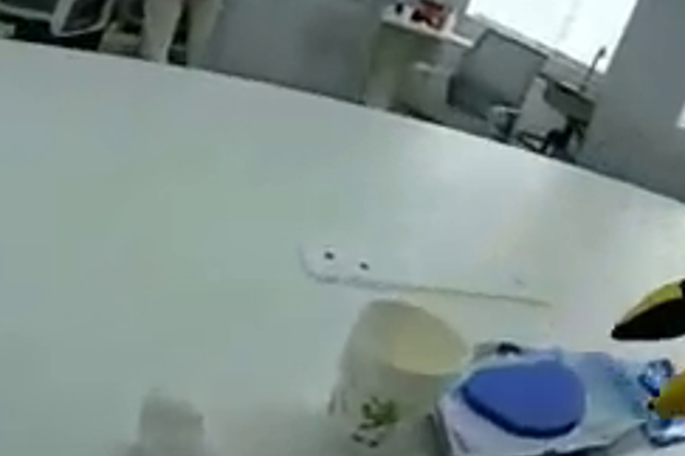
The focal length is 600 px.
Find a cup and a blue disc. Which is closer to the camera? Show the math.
Cup: pixel (396, 375), depth: about 31.4 cm
Blue disc: pixel (534, 398), depth: about 44.0 cm
Comparison: 31.4 < 44.0
Closer to the camera: cup
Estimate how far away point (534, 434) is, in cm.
41.2
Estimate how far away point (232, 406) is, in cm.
35.6
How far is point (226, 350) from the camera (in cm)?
39.9
